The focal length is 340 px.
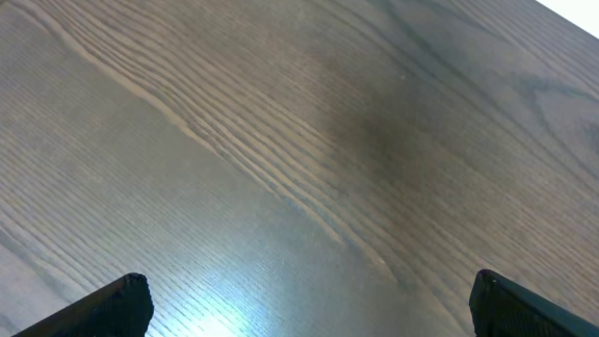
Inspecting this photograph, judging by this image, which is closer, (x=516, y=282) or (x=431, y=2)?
(x=516, y=282)

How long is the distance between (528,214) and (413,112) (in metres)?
0.16

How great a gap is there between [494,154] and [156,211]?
0.35 metres

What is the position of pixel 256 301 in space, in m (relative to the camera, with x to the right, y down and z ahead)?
(-0.041, 0.124, 0.316)

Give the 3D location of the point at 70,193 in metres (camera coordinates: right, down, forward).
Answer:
(-0.222, 0.025, 0.326)

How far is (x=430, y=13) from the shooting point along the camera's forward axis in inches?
14.63

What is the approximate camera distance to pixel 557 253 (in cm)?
33.2

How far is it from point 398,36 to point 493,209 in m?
0.21

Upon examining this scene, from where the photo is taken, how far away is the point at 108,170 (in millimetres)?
331

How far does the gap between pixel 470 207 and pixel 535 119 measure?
122mm

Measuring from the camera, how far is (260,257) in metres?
0.32

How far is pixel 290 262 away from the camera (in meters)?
0.32

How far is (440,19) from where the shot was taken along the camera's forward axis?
1.216ft

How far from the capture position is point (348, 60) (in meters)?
0.36

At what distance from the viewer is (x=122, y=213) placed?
0.32 meters

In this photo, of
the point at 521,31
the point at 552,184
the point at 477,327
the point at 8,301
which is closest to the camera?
the point at 477,327

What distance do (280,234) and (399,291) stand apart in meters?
0.13

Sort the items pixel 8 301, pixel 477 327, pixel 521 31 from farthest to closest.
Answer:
pixel 521 31
pixel 8 301
pixel 477 327

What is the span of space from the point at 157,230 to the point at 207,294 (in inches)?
3.05

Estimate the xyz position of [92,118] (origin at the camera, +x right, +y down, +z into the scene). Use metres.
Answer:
(-0.209, -0.051, 0.340)

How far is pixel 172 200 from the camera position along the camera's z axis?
0.33 m

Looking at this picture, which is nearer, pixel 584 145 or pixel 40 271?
pixel 40 271
